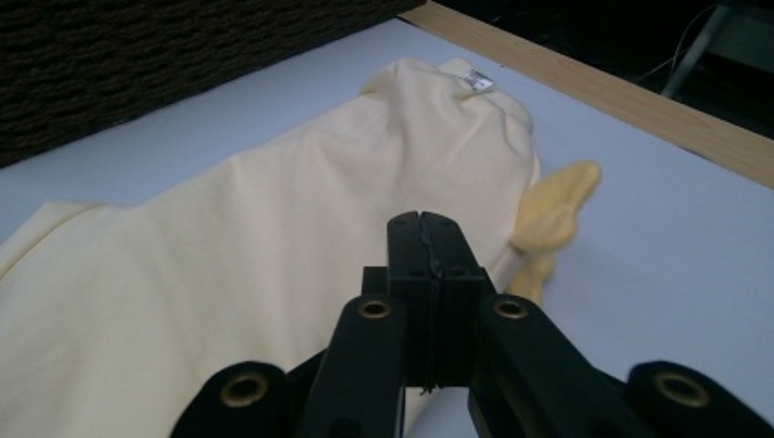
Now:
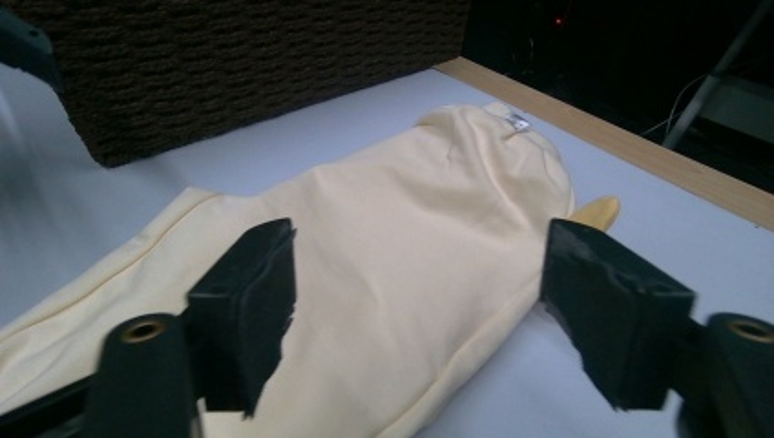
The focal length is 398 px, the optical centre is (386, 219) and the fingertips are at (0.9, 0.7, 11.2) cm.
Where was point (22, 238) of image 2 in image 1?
out of view
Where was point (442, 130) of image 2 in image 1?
[386, 97]
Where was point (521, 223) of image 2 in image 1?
[469, 202]
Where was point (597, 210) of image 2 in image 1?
[573, 177]
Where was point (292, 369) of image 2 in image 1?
out of view
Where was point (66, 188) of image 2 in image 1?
out of view
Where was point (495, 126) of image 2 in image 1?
[448, 89]
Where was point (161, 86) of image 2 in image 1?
[35, 64]
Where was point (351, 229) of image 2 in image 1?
[267, 234]
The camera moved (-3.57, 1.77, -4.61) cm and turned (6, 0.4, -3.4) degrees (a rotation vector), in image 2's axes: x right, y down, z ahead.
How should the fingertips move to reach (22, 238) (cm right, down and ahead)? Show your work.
In image 1: out of view, so can't triangulate
Depth ≈ 22.8 cm
Right of the camera = (x - centre x) × depth / focal length = (22 - 386) × 22.8 / 398 = -20.9 cm
Down from the camera = (y - centre y) × depth / focal length = (238 - 219) × 22.8 / 398 = 1.1 cm
Offset = (right, down, depth) - fingertips = (-20.9, 1.1, 22.8) - (0.9, 0.7, 11.2) = (-21.8, 0.4, 11.6) cm
Between the fingers? no
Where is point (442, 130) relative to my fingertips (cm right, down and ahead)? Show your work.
In image 1: (386, 97)
Lens distortion: small
With the camera's turn undone = (386, 97) rotated by (-6, -0.4, 3.4) degrees = (389, 141)
Shift in x = 389 - 442 = -53 px
Pixels from centre = 389 - 386 = 3 px
Depth = (focal length × move right - pixels from centre × move ahead) / shift = (398 × (-3.57) - 3 × (-4.61)) / (-53) = (-1420.86 - (-13.83)) / (-53) = -1407.03 / (-53) = 26.5 cm
Right of the camera = (x - centre x) × depth / focal length = (442 - 386) × 26.5 / 398 = 3.7 cm
Down from the camera = (y - centre y) × depth / focal length = (130 - 219) × 26.5 / 398 = -5.9 cm
Offset = (right, down, depth) - fingertips = (3.7, -5.9, 26.5) - (0.9, 0.7, 11.2) = (2.8, -6.6, 15.3) cm
Between the fingers? no
